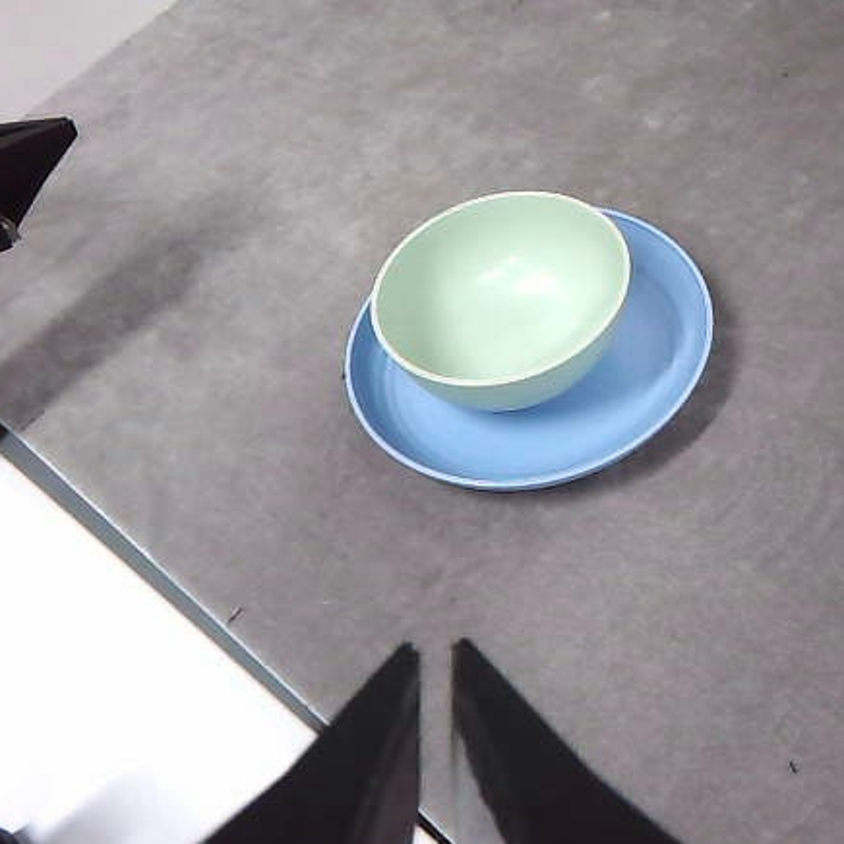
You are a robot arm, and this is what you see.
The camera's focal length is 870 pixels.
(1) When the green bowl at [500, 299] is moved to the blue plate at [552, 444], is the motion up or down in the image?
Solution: down
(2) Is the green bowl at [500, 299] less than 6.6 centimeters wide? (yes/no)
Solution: no
